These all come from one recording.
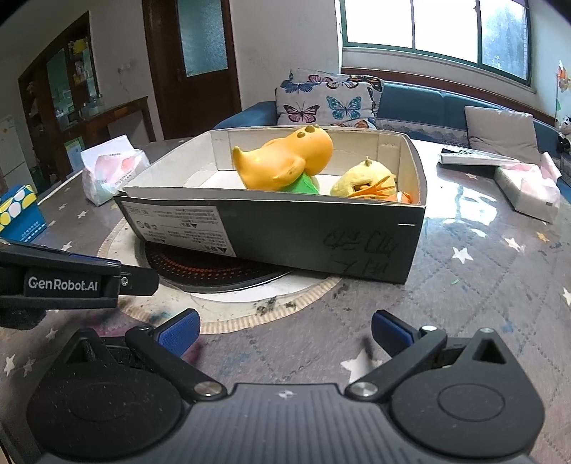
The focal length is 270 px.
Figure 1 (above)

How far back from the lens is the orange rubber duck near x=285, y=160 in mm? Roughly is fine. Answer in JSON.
{"estimate_mm": 216}
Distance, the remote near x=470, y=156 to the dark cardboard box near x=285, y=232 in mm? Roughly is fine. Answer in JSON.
{"estimate_mm": 367}
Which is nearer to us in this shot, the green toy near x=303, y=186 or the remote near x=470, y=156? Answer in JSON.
{"estimate": "green toy"}
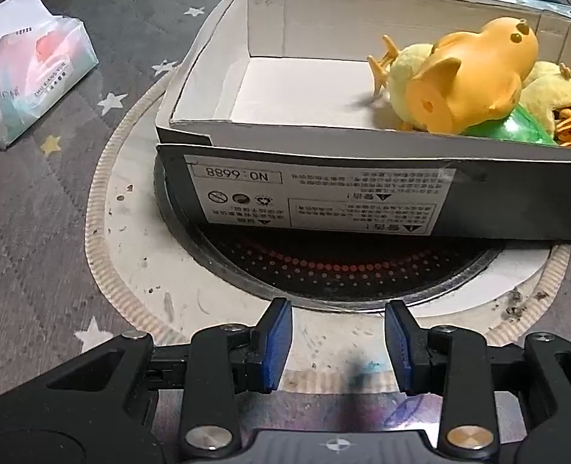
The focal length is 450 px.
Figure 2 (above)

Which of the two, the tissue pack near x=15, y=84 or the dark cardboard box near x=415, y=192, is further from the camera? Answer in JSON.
{"estimate": "tissue pack"}
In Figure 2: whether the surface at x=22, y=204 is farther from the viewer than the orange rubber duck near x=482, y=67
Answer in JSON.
{"estimate": true}
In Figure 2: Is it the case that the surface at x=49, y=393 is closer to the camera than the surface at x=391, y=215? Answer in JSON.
{"estimate": true}
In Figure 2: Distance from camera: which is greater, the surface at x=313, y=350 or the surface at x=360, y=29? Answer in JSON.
{"estimate": "surface at x=360, y=29"}
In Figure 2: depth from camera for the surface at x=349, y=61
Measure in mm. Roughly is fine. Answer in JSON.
{"estimate_mm": 348}
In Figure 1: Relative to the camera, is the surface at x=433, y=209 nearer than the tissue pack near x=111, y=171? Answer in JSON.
{"estimate": true}
